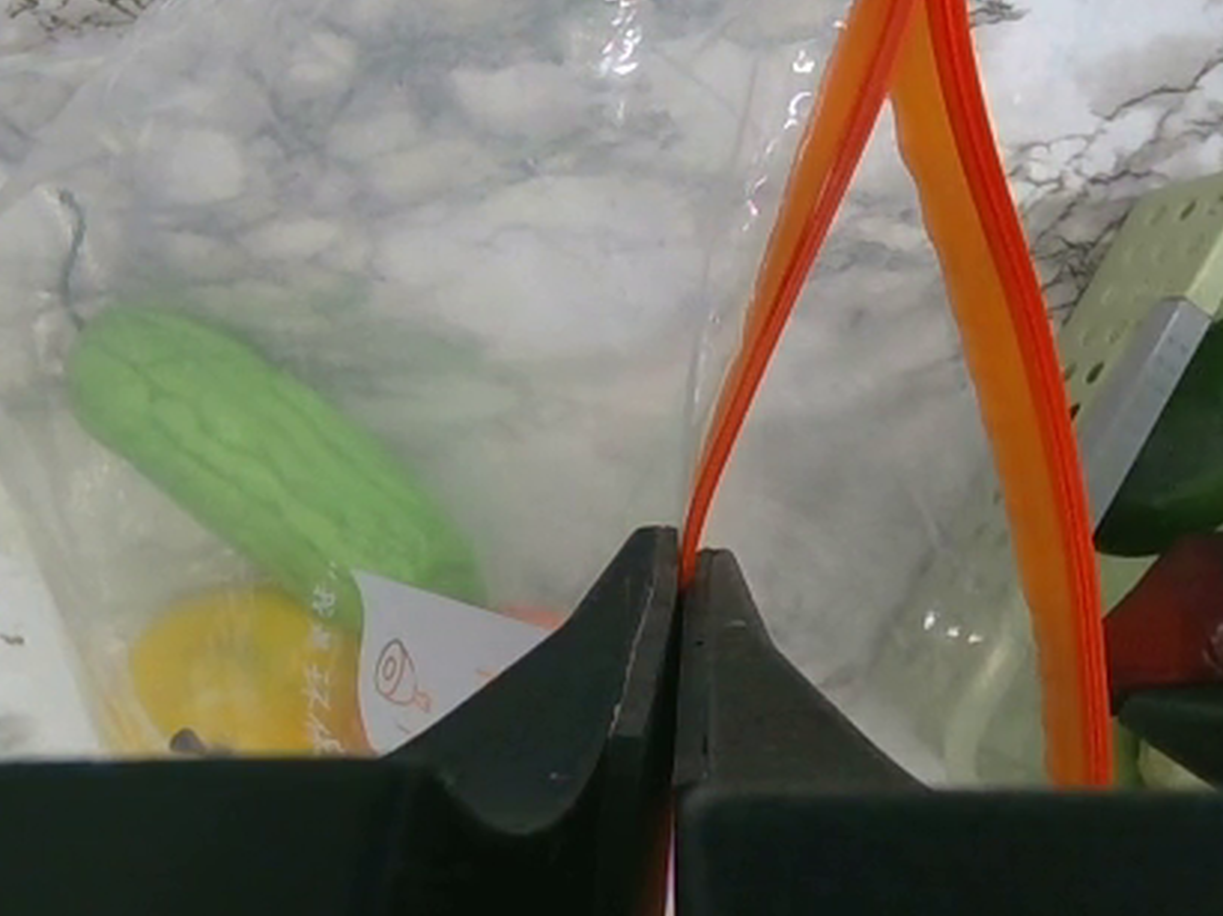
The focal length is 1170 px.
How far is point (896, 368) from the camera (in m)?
0.381
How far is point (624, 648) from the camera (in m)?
0.103
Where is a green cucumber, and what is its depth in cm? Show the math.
Location: (225, 431)
Opposite edges: (221, 539), (329, 404)
Size in the image = √((329 - 221)² + (539 - 404)²) = 173 px
Real size ≈ 4.2 cm
Distance from the camera = focal length × real size / size in the image = 1170 × 4.2 / 173 = 28.4 cm
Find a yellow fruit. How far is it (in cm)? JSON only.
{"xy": [237, 666], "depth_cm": 29.8}
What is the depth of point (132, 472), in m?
0.313
